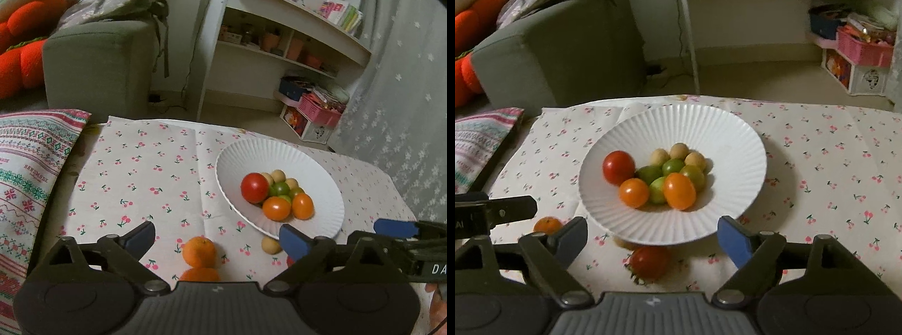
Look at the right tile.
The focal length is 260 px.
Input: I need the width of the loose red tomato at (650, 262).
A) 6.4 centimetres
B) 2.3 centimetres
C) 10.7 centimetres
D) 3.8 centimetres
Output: D) 3.8 centimetres
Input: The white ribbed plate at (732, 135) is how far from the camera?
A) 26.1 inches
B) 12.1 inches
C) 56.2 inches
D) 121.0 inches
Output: B) 12.1 inches
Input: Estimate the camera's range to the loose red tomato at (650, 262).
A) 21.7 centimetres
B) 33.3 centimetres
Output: A) 21.7 centimetres
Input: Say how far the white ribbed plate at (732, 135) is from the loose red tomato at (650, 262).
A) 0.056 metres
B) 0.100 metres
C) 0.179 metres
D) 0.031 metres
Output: C) 0.179 metres
